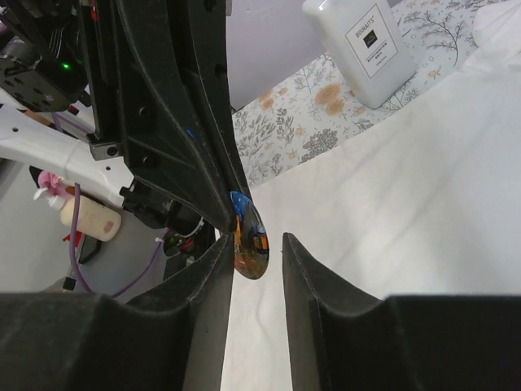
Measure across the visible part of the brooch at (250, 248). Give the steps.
Physical size: about 3.9 cm
Edge pixels: (247, 197), (253, 280)
Size in the image = sqrt((253 - 247)^2 + (280 - 197)^2) = 83 px
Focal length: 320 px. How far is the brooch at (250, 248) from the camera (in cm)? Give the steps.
Distance from the camera = focal length * physical size / size in the image = 320 * 3.9 / 83 = 15.0 cm
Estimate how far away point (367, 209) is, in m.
0.366
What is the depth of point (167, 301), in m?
0.071
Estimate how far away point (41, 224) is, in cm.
116.7
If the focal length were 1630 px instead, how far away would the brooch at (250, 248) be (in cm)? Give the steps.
Distance from the camera = focal length * physical size / size in the image = 1630 * 3.9 / 83 = 76.6 cm
